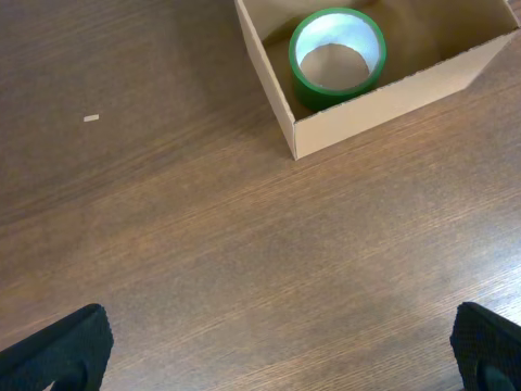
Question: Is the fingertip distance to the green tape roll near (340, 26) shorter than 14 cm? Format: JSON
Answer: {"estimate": false}

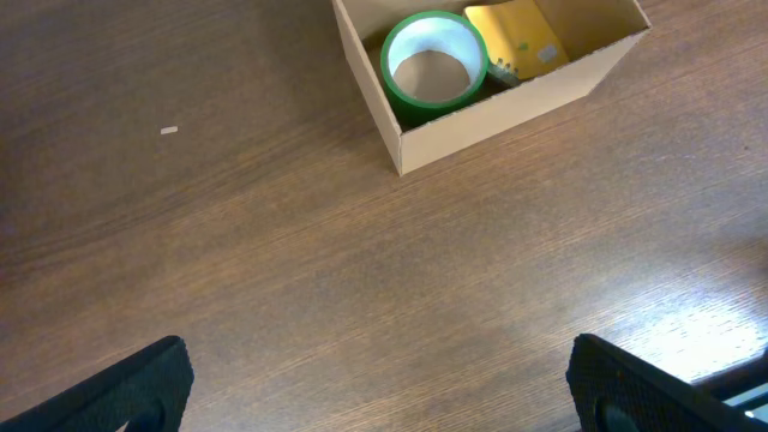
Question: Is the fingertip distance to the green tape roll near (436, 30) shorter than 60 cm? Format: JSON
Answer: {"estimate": true}

